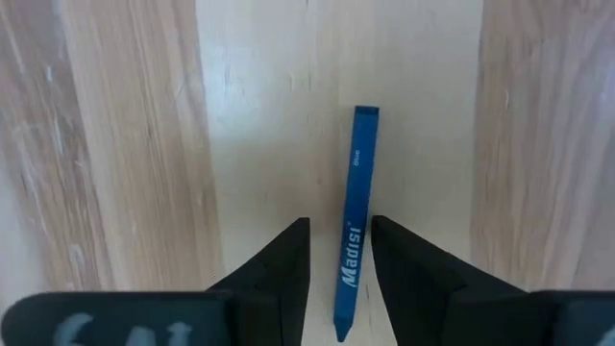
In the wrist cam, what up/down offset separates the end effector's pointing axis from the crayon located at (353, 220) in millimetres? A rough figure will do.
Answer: 6 up
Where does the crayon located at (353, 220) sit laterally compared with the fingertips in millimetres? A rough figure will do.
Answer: 4 right
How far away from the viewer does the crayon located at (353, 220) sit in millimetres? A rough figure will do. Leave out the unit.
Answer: 104
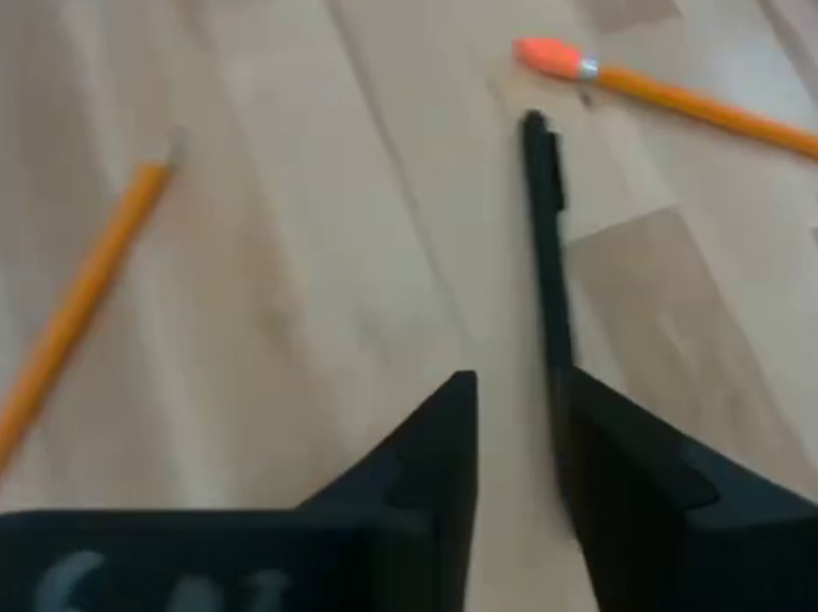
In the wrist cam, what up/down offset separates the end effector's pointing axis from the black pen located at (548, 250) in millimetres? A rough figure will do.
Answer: 4 up
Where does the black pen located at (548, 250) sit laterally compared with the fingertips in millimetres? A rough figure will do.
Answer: 18 right
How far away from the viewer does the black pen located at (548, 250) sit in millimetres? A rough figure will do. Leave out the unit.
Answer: 187
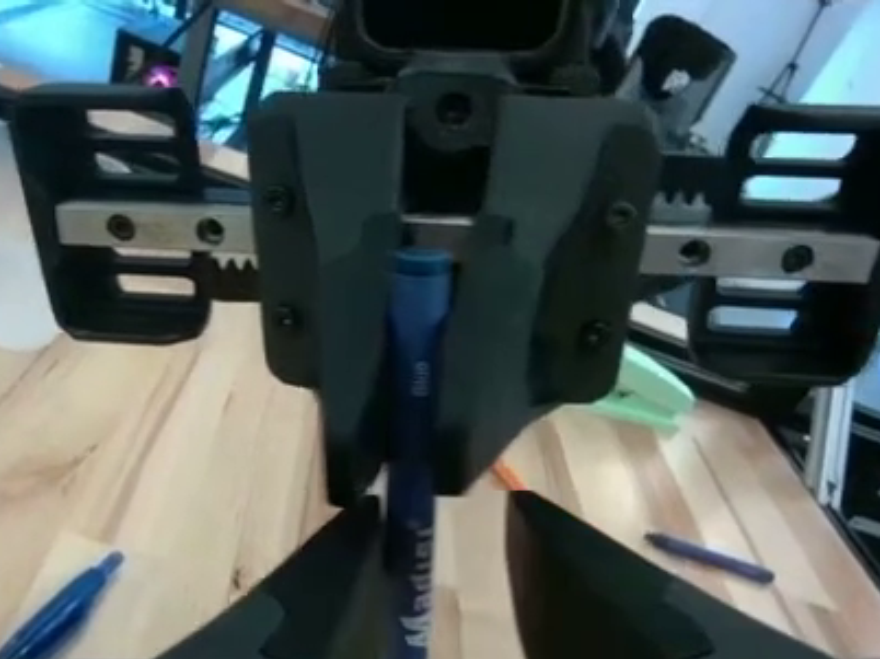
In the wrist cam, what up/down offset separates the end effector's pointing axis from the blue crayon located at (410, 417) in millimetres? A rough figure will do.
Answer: 23 up
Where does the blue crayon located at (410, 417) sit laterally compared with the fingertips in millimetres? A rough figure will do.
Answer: 6 left
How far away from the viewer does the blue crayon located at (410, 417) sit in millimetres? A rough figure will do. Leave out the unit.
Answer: 89
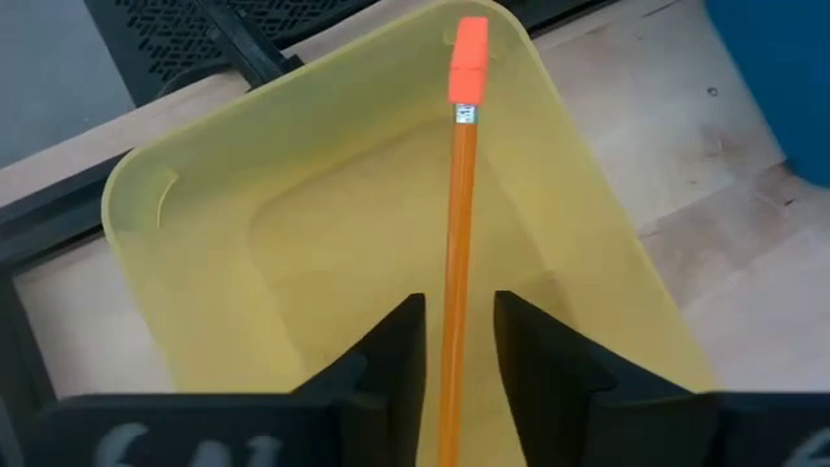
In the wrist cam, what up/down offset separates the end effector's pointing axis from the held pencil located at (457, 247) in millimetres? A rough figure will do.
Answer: 11 up
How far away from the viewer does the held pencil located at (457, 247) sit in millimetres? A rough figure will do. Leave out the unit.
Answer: 122
